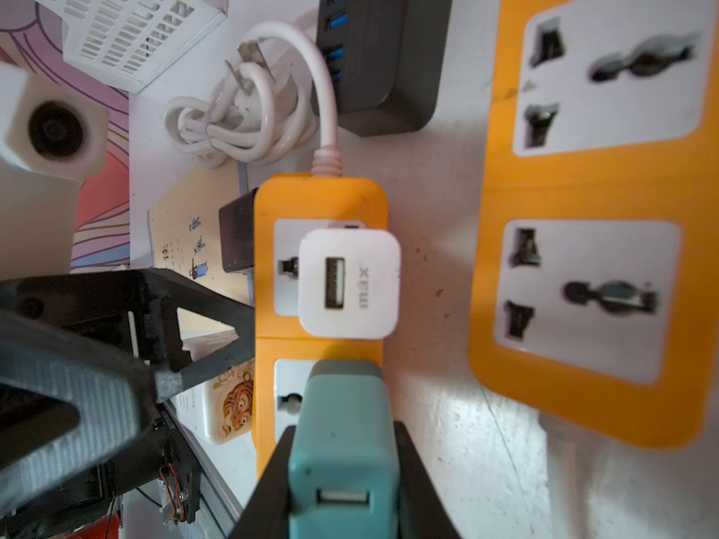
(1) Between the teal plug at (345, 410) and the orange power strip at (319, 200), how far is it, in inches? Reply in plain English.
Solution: The real-world distance between the orange power strip at (319, 200) and the teal plug at (345, 410) is approximately 2.7 in.
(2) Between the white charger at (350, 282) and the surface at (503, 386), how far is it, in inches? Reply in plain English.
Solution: The real-world distance between the surface at (503, 386) and the white charger at (350, 282) is approximately 2.1 in.
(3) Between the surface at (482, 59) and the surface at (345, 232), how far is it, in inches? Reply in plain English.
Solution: The real-world distance between the surface at (345, 232) and the surface at (482, 59) is approximately 3.5 in.
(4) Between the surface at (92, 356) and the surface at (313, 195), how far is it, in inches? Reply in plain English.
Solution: The real-world distance between the surface at (313, 195) and the surface at (92, 356) is approximately 3.1 in.
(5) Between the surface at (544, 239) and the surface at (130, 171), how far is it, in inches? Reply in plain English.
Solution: The real-world distance between the surface at (130, 171) and the surface at (544, 239) is approximately 24.4 in.
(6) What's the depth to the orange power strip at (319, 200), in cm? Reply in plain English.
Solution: The orange power strip at (319, 200) appears at a camera distance of 11.3 cm.
